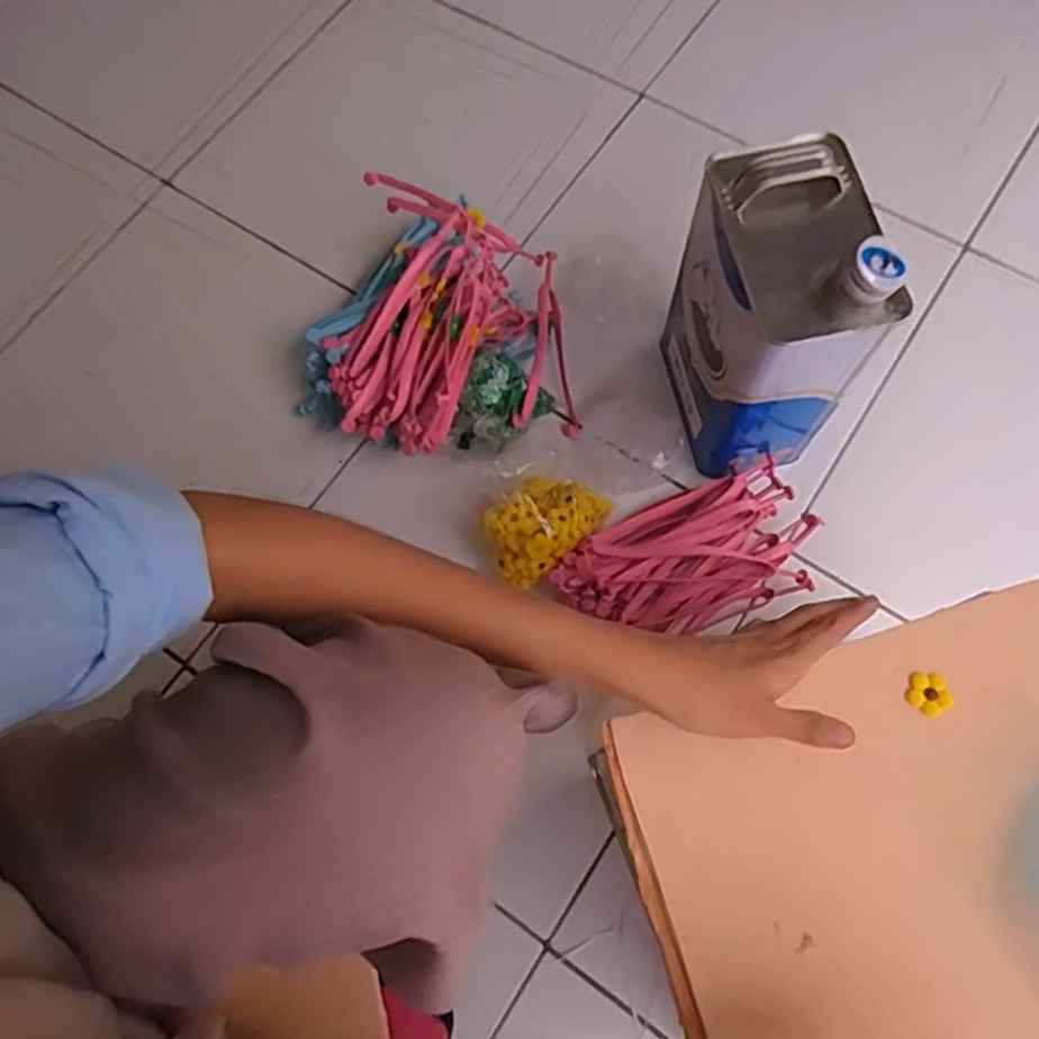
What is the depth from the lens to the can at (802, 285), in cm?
61.8
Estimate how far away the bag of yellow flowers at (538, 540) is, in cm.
68.0
